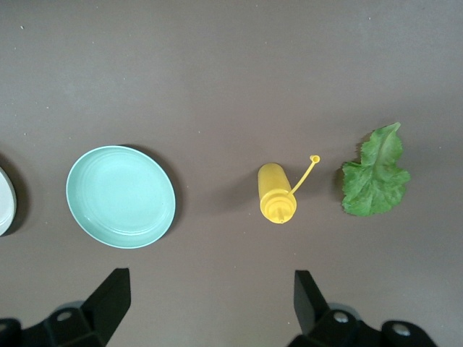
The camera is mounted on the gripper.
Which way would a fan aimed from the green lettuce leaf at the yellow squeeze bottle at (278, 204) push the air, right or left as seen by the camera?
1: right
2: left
2

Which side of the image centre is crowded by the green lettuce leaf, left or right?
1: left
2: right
2

